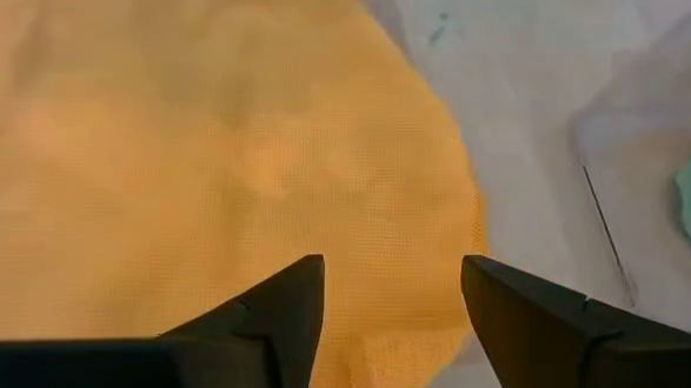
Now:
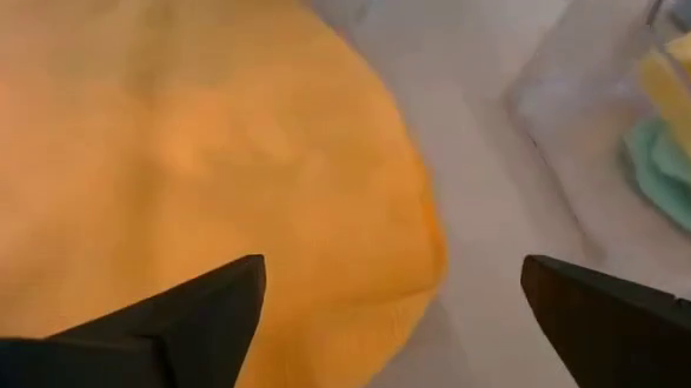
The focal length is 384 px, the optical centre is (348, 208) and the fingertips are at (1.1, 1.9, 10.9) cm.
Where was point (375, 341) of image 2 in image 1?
[421, 362]
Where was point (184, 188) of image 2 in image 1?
[265, 206]
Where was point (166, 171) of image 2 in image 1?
[250, 188]
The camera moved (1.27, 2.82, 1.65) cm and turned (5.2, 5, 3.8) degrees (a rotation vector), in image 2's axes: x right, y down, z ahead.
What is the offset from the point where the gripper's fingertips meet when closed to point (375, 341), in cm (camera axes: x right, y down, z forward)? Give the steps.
Same point in image 1: (421, 362)
Lens distortion: small
With the camera's turn undone = (421, 362) rotated by (-5.2, -5, -3.8) degrees = (400, 397)
Disparity in y = 397 − 341 = 56 px
Pixels from centre = 397 − 208 = 189 px
Depth = (focal length × move down − pixels from centre × move ahead) ÷ disparity = (384 × 2.82 − 189 × 1.65) ÷ 56 = (1082.88 − 311.85) ÷ 56 = 771.03 ÷ 56 = 13.8 cm
Right of the camera = (x − centre x) × depth ÷ focal length = (375 − 348) × 13.8 ÷ 384 = 1.0 cm
Down from the camera = (y − centre y) × depth ÷ focal length = (341 − 208) × 13.8 ÷ 384 = 4.8 cm
From the fingertips = (right, down, depth) − fingertips = (1.0, 4.8, 13.8) − (1.1, 1.9, 10.9) = (-0.1, 2.9, 2.9) cm
Would closing now pinch that exact spot? no
